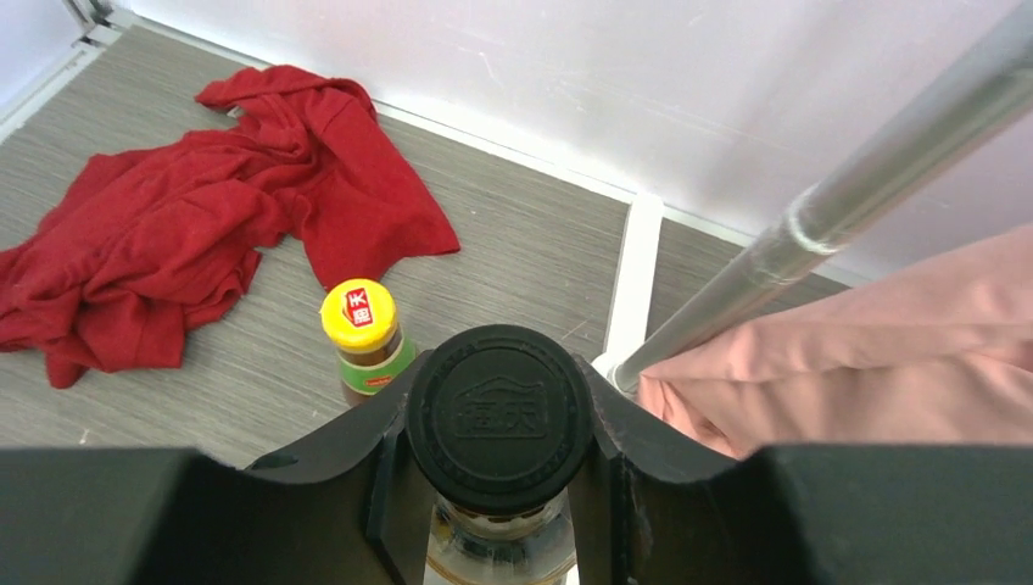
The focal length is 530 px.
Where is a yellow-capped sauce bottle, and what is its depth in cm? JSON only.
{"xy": [359, 313], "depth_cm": 23.3}
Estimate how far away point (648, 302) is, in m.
0.44
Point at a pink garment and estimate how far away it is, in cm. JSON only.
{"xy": [894, 362], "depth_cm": 18.9}
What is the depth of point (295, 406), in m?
0.40
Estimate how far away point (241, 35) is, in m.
0.54
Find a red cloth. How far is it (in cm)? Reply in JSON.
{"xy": [130, 271], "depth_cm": 38.0}
